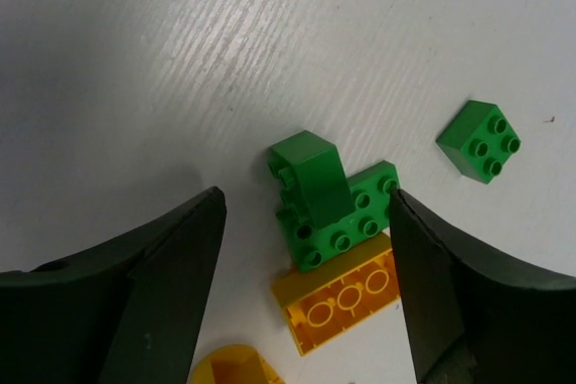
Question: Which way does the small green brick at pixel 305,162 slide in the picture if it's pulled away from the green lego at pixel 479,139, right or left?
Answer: Left

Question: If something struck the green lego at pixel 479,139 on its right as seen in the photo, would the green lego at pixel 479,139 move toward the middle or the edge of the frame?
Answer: The middle

